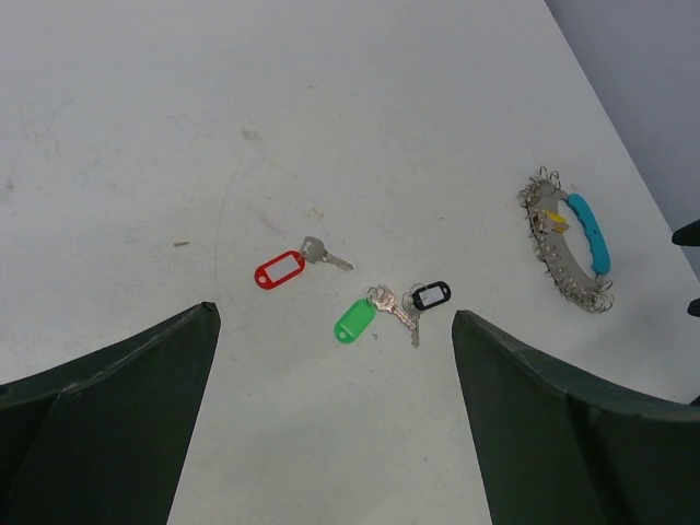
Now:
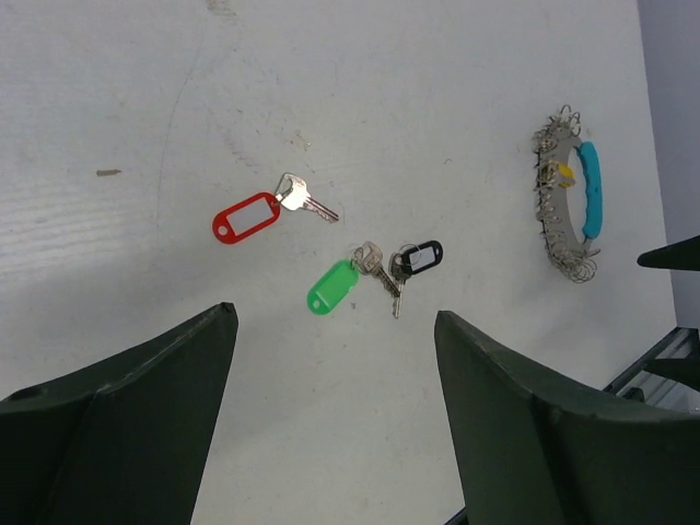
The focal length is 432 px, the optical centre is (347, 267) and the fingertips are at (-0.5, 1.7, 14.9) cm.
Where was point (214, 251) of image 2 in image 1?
[257, 294]
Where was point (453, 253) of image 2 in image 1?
[461, 291]
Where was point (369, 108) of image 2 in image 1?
[367, 187]
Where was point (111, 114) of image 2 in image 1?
[183, 207]
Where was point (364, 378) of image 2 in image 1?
[394, 400]
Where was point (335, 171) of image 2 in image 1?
[345, 233]
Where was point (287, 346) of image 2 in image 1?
[321, 369]
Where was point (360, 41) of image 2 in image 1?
[354, 143]
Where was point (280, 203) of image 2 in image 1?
[304, 258]
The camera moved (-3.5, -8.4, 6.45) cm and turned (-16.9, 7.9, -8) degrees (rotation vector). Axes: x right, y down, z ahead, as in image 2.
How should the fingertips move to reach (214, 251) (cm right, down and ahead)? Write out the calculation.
Same point in image 1: (257, 294)
Lens distortion: small
With the camera's turn undone = (257, 294) rotated by (16.9, -7.9, 8) degrees = (195, 145)
Shift in y = 145 - 251 = -106 px
Pixels from centre = 145 - 267 = -122 px
Depth = (focal length * move down - pixels from centre * move ahead) / shift = (432 * (-8.4) - (-122) * 6.45) / (-106) = (-3628.8 - (-786.9)) / (-106) = -2841.9 / (-106) = 26.8 cm
Right of the camera = (x - centre x) * depth / focal length = (214 - 347) * 26.8 / 432 = -8.3 cm
Down from the camera = (y - centre y) * depth / focal length = (251 - 267) * 26.8 / 432 = -1.0 cm
From the fingertips = (right, down, depth) - fingertips = (-8.3, -1.0, 26.8) - (-0.5, 1.7, 14.9) = (-7.8, -2.7, 11.9) cm
Between the fingers? no
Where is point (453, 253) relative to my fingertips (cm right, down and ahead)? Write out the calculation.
Same point in image 1: (461, 291)
Lens distortion: small
With the camera's turn undone = (461, 291) rotated by (16.9, -7.9, 8) degrees = (405, 175)
Shift in y = 175 - 253 = -78 px
Pixels from centre = 175 - 267 = -92 px
Depth = (focal length * move down - pixels from centre * move ahead) / shift = (432 * (-8.4) - (-92) * 6.45) / (-78) = (-3628.8 - (-593.4)) / (-78) = -3035.4 / (-78) = 38.9 cm
Right of the camera = (x - centre x) * depth / focal length = (453 - 347) * 38.9 / 432 = 9.5 cm
Down from the camera = (y - centre y) * depth / focal length = (253 - 267) * 38.9 / 432 = -1.3 cm
From the fingertips = (right, down, depth) - fingertips = (9.5, -1.3, 38.9) - (-0.5, 1.7, 14.9) = (10.0, -3.0, 24.0) cm
Between the fingers? no
